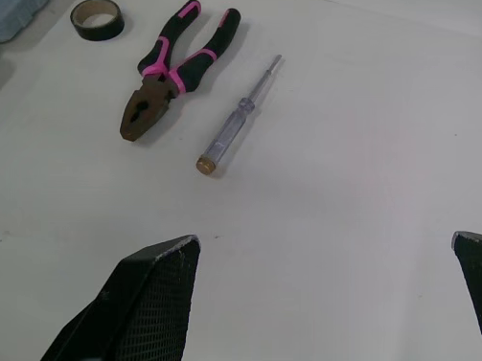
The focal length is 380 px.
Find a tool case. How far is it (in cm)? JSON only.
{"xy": [12, 5], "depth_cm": 31.3}
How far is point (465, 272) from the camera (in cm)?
9.9
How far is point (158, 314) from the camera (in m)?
0.072
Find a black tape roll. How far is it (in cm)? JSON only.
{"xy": [92, 7], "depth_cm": 32.8}
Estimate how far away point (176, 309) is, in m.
0.084
